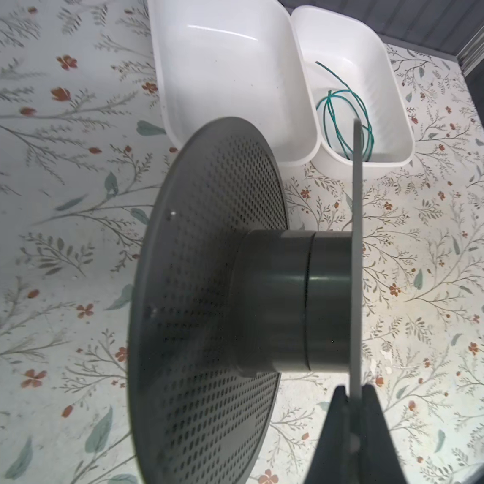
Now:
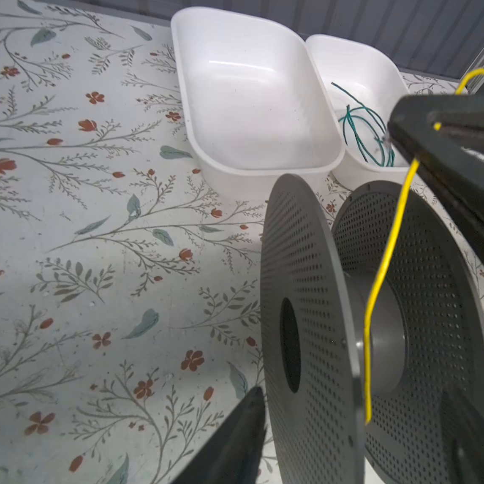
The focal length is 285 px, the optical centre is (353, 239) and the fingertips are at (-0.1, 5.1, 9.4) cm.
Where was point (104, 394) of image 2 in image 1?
[89, 356]
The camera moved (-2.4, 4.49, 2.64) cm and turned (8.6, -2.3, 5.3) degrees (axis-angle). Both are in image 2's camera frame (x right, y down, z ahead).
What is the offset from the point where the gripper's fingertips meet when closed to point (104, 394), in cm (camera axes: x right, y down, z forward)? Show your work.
In image 1: (89, 356)
Lens distortion: small
With the camera's turn undone = (89, 356) rotated by (-8.6, 2.3, -5.3) degrees = (103, 430)
Parallax in y = 430 - 394 = 36 px
Pixels from centre = 430 - 239 = 191 px
Depth = (focal length · move down - pixels from centre · move ahead) / parallax = (285 · 4.49 - 191 · 2.64) / 36 = (1279.65 - 504.24) / 36 = 775.41 / 36 = 21.5 cm
Right of the camera ≈ -18.8 cm
Down from the camera ≈ 10.9 cm
From the fingertips = (right, down, depth) - fingertips = (-18.8, 10.9, 21.5) - (-0.1, 5.1, 9.4) = (-18.7, 5.8, 12.1) cm
Between the fingers? no
